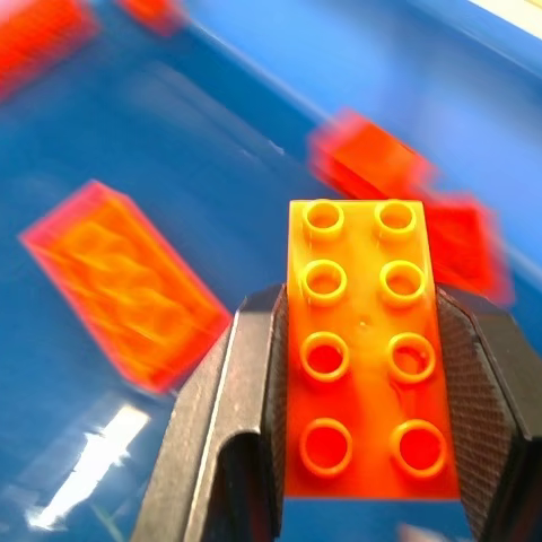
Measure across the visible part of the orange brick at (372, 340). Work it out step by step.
Real size ≈ 6.2 cm
Edges: (372, 201), (372, 498)
Apparent size = 498 - 201 = 297 px
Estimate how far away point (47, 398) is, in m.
0.16
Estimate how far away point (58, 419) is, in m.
0.16
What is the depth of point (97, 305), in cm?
15.4
